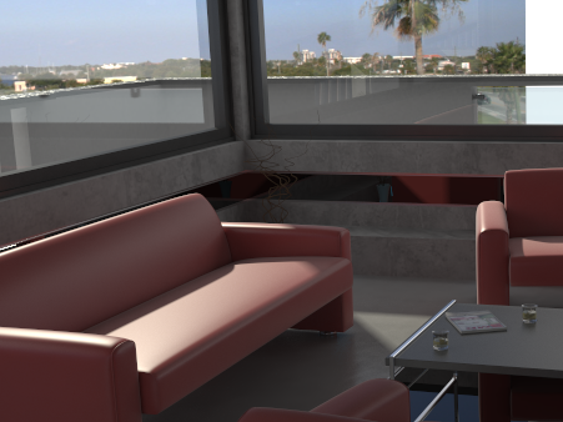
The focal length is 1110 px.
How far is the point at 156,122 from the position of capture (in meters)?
8.12

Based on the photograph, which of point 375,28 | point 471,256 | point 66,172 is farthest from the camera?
point 375,28

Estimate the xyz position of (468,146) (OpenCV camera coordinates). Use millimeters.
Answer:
(1404, -486, 8250)

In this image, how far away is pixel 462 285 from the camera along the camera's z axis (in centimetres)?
788

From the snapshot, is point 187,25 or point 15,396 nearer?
point 15,396

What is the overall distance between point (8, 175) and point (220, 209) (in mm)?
2381

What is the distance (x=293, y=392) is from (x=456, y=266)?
262cm

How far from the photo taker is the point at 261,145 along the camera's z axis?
8.98m

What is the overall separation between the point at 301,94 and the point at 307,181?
27.9 inches

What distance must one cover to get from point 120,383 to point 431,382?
1.95 meters

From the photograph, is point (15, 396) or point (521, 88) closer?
point (15, 396)

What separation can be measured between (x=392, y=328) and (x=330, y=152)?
224 centimetres

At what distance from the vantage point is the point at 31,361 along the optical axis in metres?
4.60

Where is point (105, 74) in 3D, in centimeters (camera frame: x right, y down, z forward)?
(-114, -89, 753)

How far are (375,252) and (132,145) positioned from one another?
6.33 ft

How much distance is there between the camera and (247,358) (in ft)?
21.1

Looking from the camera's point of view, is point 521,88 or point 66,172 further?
point 521,88

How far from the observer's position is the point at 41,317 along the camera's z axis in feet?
17.3

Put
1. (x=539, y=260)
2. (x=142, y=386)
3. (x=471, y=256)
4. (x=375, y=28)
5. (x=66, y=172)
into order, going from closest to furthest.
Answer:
(x=142, y=386) → (x=539, y=260) → (x=66, y=172) → (x=471, y=256) → (x=375, y=28)

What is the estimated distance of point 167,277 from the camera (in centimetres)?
624

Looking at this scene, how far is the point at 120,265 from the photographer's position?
232 inches

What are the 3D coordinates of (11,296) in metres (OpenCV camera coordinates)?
(-1.20, 0.39, 5.14)

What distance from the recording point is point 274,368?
622cm
